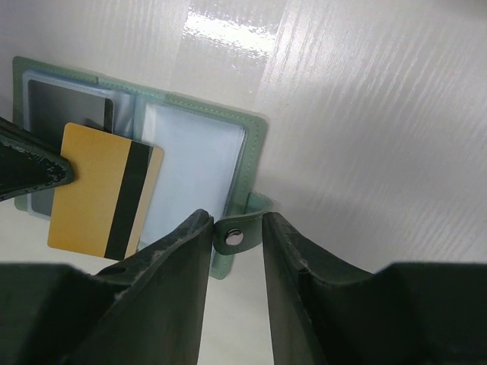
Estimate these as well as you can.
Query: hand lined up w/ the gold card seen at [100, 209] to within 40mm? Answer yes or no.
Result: No
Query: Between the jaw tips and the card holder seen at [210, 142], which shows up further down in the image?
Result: The jaw tips are further down in the image.
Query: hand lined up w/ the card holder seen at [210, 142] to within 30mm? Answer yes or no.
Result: Yes
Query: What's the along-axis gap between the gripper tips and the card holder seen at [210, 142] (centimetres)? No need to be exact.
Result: 4cm more.
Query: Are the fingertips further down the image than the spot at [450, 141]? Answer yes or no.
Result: Yes.
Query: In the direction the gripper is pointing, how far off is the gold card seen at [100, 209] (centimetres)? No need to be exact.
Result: 2cm along the approach axis.
